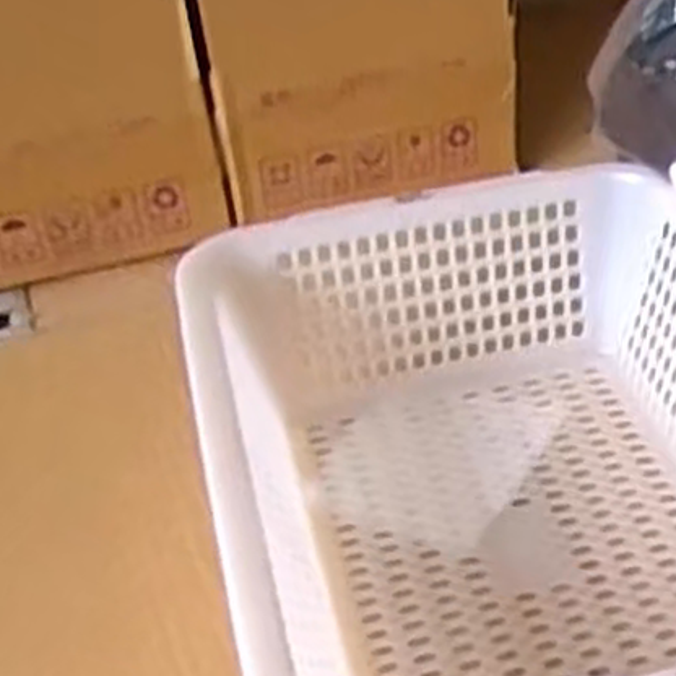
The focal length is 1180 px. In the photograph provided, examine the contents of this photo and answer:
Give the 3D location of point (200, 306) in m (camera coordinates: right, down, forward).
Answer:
(-0.065, -0.014, 0.593)

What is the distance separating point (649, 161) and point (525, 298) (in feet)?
0.324

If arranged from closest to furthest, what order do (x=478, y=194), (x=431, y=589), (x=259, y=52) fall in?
1. (x=431, y=589)
2. (x=478, y=194)
3. (x=259, y=52)

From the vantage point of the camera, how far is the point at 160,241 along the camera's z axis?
0.816 meters

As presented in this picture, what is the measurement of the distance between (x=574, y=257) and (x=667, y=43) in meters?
0.119

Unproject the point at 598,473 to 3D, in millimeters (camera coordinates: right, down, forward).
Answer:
(134, 69, 595)

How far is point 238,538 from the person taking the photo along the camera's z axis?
0.446 meters

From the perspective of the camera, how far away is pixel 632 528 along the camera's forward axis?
561 millimetres

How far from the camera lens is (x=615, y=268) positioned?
65.1 centimetres

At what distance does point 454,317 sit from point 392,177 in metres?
0.206

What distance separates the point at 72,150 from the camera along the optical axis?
2.540 ft

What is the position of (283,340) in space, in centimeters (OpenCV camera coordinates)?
(-2.8, 0.2, 64.2)

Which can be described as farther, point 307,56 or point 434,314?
point 307,56

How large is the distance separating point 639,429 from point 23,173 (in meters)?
0.407

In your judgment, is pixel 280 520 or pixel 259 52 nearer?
pixel 280 520

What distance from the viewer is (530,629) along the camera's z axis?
519 mm

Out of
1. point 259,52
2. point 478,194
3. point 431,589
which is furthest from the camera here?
point 259,52

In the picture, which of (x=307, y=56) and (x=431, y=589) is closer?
(x=431, y=589)

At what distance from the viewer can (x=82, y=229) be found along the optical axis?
795 millimetres

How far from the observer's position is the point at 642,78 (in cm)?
62.7

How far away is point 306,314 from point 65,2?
13.33 inches

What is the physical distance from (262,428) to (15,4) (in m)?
0.357

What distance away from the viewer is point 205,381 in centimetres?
53.6
